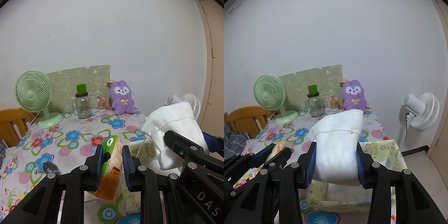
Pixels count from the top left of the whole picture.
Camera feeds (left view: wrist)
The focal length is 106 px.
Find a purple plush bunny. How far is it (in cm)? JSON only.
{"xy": [122, 98], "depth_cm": 59.4}
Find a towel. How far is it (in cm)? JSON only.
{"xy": [174, 127], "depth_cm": 10.8}
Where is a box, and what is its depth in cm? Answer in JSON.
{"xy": [145, 151], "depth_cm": 26.7}
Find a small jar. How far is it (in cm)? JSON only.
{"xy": [102, 104], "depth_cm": 63.2}
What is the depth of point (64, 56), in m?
0.517
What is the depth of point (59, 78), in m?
0.577
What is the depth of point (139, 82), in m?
0.697
